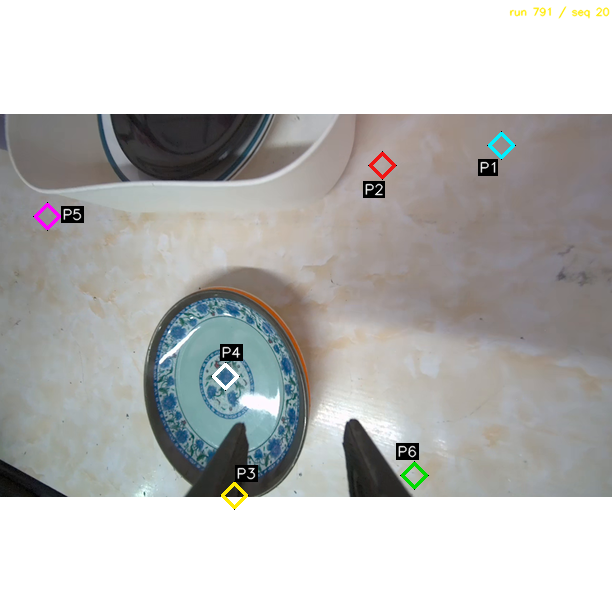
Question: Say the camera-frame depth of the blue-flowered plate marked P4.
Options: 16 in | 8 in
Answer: 8 in

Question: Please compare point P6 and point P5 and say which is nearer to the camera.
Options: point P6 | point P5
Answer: point P6

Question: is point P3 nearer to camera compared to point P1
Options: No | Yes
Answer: Yes

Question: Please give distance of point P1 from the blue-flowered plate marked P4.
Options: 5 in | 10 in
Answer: 10 in

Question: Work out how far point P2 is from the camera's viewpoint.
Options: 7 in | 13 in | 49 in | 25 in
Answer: 7 in

